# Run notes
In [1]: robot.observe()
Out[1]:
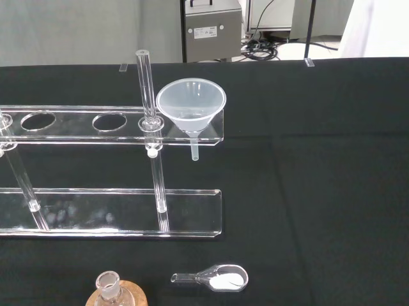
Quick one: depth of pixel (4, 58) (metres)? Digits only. 1.738
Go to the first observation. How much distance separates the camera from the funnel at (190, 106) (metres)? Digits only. 0.527
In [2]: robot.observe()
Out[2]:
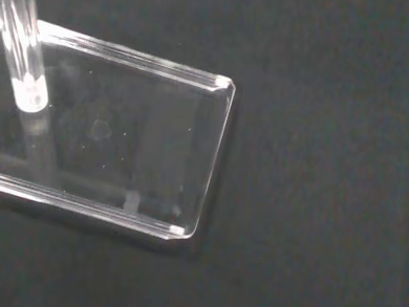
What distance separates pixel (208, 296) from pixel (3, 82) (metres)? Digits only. 0.152
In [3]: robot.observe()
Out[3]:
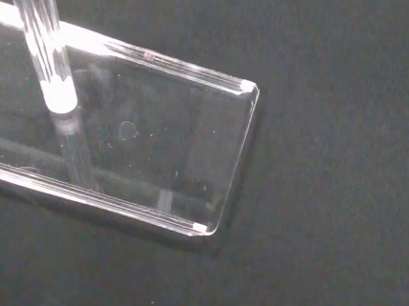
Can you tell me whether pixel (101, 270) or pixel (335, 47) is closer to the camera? pixel (101, 270)
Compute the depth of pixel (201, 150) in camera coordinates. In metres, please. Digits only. 0.318
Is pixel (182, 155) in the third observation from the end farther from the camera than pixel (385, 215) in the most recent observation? yes
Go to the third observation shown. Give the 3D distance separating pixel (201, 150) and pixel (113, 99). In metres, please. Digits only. 0.056
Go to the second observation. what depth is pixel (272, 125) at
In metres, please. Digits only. 0.351
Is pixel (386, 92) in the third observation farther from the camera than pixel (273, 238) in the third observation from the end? no
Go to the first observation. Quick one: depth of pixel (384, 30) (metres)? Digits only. 1.572
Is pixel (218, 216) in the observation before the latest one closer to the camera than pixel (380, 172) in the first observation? yes
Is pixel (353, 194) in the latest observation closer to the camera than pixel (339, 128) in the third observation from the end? yes
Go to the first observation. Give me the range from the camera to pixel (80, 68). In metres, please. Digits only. 1.012
